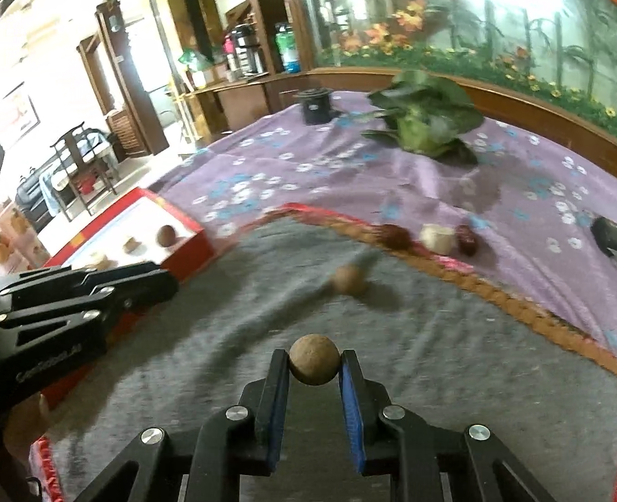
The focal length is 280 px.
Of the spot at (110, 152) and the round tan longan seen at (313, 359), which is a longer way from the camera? spot at (110, 152)
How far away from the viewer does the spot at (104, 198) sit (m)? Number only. 2.600
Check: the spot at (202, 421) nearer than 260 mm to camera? yes
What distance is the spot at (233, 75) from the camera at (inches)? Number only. 57.3
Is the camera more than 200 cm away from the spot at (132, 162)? yes
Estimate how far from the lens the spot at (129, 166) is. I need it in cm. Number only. 322.7
